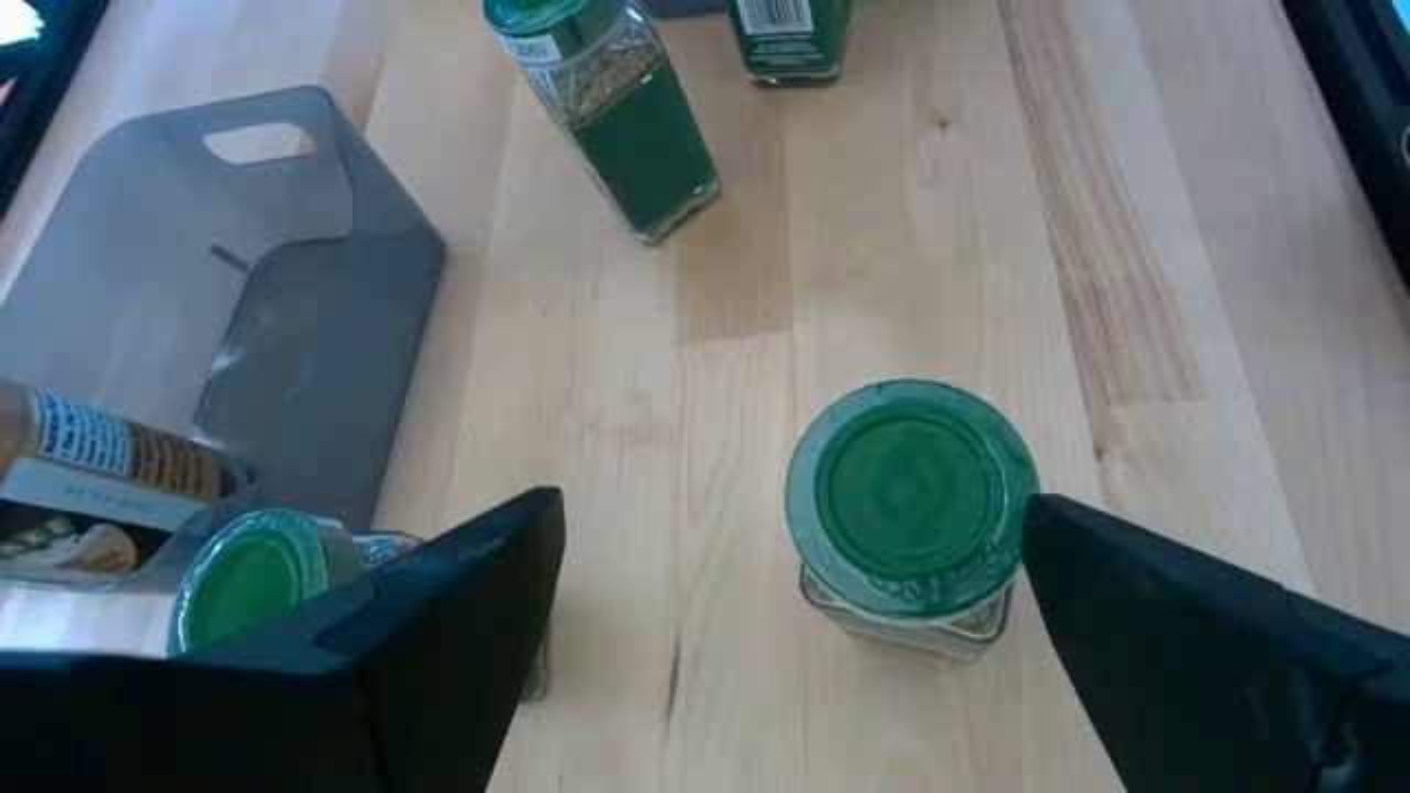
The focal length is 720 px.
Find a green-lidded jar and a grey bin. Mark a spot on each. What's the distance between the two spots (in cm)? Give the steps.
Green-lidded jar: pixel (584, 47), depth: about 21.7 cm
Grey bin: pixel (217, 305), depth: about 35.2 cm
Offset in the image plane: about 21.6 cm
Depth offset = 35.2 - 21.7 = 13.5 cm
Total distance = sqrt(offset in the image plane^2 + depth offset^2) = sqrt(21.6^2 + 13.5^2) = 25.5 cm
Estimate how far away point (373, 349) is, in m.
0.279
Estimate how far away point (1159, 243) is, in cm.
24.1
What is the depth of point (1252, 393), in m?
0.215
